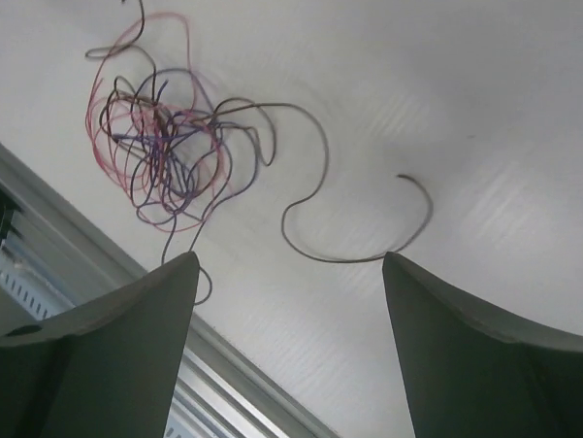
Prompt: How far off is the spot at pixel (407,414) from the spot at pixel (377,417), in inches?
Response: 1.0 inches

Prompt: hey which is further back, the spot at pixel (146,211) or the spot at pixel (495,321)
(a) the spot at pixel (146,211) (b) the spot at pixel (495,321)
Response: a

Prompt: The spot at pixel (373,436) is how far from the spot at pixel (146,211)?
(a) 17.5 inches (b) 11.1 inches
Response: b

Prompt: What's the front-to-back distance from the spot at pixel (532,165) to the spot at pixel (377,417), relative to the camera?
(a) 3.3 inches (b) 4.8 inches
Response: a

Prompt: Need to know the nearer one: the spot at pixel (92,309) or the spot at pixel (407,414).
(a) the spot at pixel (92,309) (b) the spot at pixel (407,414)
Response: a

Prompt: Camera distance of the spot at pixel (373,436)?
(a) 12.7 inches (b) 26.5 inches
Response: a

